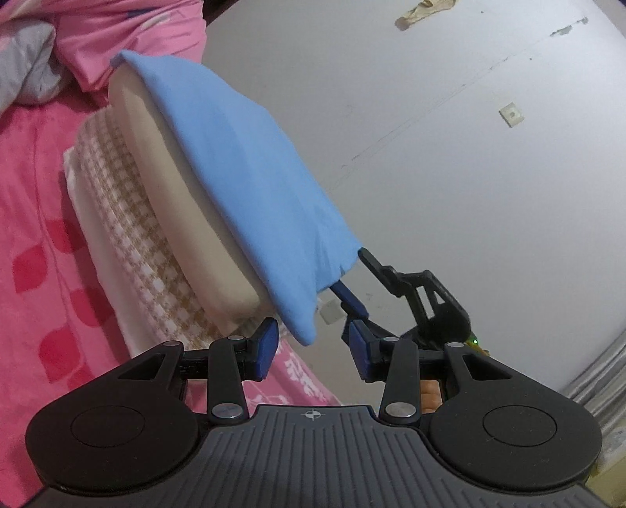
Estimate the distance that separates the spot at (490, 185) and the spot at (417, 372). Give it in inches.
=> Around 42.6 inches
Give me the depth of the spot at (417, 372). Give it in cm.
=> Around 7.8 centimeters
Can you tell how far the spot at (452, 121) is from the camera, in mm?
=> Around 928 millimeters
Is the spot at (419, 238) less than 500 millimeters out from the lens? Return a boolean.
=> False
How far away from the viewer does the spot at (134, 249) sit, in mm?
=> Around 170 millimeters
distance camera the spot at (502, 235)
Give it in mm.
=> Around 925 millimeters
